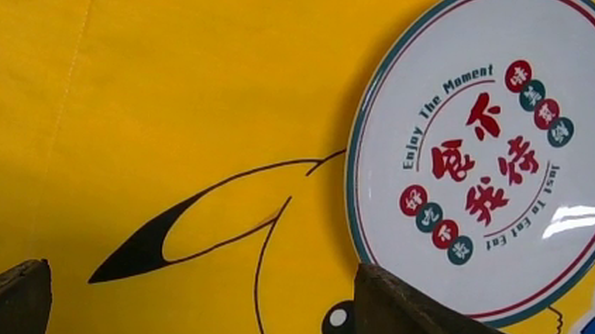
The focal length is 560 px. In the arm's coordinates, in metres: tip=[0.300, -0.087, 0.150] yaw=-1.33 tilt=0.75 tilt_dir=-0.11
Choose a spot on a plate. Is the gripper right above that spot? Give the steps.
Plate: at (498, 141)
Where the gripper would land: (127, 199)
Gap right in the image ≈ 0.217 m
Gap up in the image ≈ 0.025 m
Image right, in the arm's axes = (cos(yaw), sin(yaw)) = (cos(-1.33), sin(-1.33)) = (0.238, -0.971)
Image up, in the arm's axes = (-sin(yaw), cos(yaw)) = (0.971, 0.238)
Move = gap right × image right + gap up × image up = 0.217 × (0.238, -0.971) + 0.025 × (0.971, 0.238) = (0.076, -0.205) m
Goal = tip + move = (0.300, -0.087) + (0.076, -0.205) = (0.376, -0.292) m
Distance to move = √(0.076² + (-0.205)²) = 0.219 m
Lined up (within 0.02 m)? 0.219 ≥ 0.02, so no
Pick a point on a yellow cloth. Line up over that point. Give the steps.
Yellow cloth: at (188, 26)
Where the gripper would land: (127, 199)
Gap right in the image ≈ 0.031 m
Gap up in the image ≈ 0.083 m
Image right, in the arm's axes = (cos(yaw), sin(yaw)) = (cos(-1.33), sin(-1.33)) = (0.238, -0.971)
Image up, in the arm's axes = (-sin(yaw), cos(yaw)) = (0.971, 0.238)
Move = gap right × image right + gap up × image up = 0.031 × (0.238, -0.971) + 0.083 × (0.971, 0.238) = (0.088, -0.010) m
Goal = tip + move = (0.300, -0.087) + (0.088, -0.010) = (0.388, -0.097) m
Distance to move = √(0.088² + (-0.010)²) = 0.089 m
Already lined up (within 0.02 m)? 0.089 ≥ 0.02, so no
